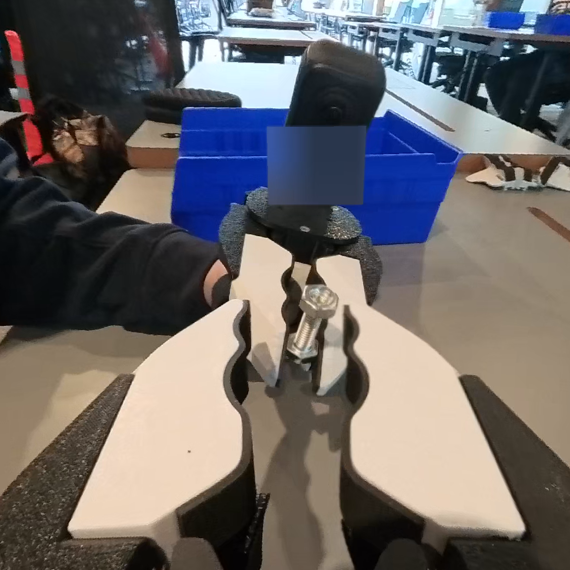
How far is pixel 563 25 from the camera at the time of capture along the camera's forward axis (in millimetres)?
2778

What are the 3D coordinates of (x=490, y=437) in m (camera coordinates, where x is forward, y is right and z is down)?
(0.072, 0.039, 0.030)

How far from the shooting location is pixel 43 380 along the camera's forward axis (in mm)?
279

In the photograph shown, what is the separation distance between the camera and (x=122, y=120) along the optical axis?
4.476 feet

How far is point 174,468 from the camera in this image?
0.221 ft

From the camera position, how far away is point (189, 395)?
8.5 centimetres

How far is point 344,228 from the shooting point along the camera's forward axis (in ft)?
0.815

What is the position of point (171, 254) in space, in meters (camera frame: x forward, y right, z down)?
(0.310, -0.085, -0.020)

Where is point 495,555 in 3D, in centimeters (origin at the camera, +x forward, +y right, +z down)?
(5.2, 3.1, 3.9)

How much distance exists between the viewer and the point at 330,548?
183 millimetres

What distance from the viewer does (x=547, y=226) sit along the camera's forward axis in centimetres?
52.8

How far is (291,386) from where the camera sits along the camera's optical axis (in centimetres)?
27.7
